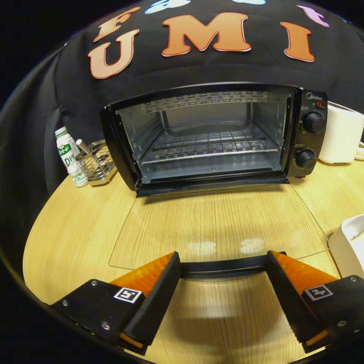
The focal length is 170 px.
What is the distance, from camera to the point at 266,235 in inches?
7.17

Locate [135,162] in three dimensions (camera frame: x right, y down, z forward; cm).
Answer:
(-7.6, -3.4, 25.7)

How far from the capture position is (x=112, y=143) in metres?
0.224

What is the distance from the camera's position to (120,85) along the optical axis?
22.30 inches

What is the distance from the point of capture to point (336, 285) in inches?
1.64

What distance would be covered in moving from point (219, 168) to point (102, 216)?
9.49 inches

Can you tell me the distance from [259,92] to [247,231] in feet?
0.702

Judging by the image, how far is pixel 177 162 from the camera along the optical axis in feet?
1.043

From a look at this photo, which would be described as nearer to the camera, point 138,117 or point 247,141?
point 138,117

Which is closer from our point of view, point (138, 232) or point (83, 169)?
point (138, 232)

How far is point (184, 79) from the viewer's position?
1.722 ft

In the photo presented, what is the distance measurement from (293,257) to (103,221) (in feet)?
1.000

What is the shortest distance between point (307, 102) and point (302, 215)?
0.190 m

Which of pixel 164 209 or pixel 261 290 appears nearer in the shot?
pixel 261 290

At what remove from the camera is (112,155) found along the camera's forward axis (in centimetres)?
23.6

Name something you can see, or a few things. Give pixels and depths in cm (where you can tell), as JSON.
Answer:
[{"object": "door handle", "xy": [224, 267], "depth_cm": 14.7}, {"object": "table", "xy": [70, 237]}, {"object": "toaster oven", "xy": [208, 136], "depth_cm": 38.5}]

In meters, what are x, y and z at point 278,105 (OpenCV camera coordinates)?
(0.142, -0.144, 0.203)

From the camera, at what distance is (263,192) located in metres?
0.244
